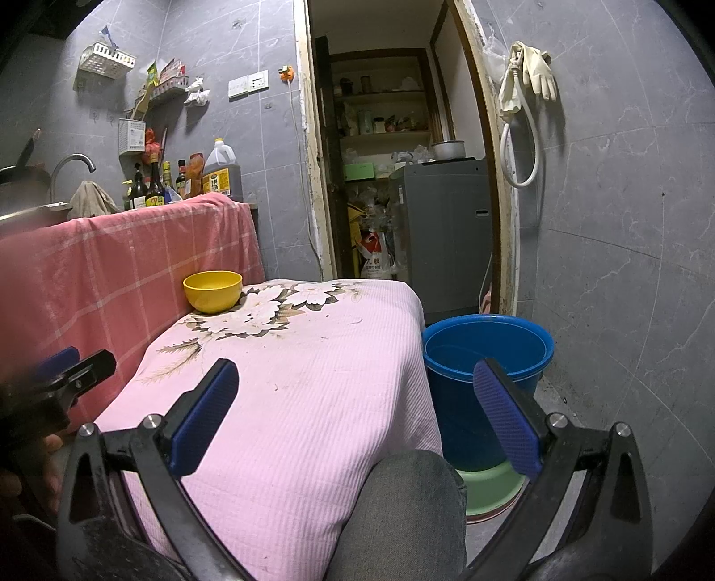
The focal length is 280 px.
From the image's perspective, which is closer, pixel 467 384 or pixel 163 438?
pixel 163 438

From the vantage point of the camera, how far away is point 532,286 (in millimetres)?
942

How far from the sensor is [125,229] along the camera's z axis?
344mm

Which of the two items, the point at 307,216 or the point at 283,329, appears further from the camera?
the point at 307,216

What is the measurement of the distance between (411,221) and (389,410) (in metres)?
1.133

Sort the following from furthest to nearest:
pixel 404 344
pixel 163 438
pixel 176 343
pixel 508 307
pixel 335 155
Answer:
pixel 335 155 > pixel 508 307 > pixel 176 343 > pixel 404 344 > pixel 163 438

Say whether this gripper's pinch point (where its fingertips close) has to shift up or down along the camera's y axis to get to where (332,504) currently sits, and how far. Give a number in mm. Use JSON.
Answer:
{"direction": "down", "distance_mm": 133}

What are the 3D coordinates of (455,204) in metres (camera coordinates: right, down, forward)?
(0.507, -0.393, 1.250)

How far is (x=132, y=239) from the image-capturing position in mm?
364

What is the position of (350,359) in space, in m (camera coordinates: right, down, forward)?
(-0.002, 0.091, 0.323)

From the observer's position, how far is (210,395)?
0.083 metres

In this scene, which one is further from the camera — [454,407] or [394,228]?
[394,228]

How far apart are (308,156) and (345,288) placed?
601 mm

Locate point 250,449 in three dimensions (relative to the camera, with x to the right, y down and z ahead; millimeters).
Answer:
(-89, 146, 197)

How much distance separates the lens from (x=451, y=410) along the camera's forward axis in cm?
41.4

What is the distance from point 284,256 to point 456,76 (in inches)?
64.76

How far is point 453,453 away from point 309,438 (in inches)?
15.35

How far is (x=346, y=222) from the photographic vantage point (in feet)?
5.908

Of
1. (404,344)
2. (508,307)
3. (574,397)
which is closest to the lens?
(404,344)

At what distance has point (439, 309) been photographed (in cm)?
141.2

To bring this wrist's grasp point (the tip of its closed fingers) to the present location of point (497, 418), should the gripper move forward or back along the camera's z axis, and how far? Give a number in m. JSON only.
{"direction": "back", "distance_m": 0.045}

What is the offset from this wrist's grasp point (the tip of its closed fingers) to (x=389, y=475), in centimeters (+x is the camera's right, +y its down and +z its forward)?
(3.1, 13.1, 6.7)

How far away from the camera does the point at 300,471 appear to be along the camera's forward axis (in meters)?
0.179

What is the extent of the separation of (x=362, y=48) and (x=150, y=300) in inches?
97.27

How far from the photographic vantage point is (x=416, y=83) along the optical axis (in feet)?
5.948

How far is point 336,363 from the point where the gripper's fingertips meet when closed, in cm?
20.1

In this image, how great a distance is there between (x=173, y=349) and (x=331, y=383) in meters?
0.280
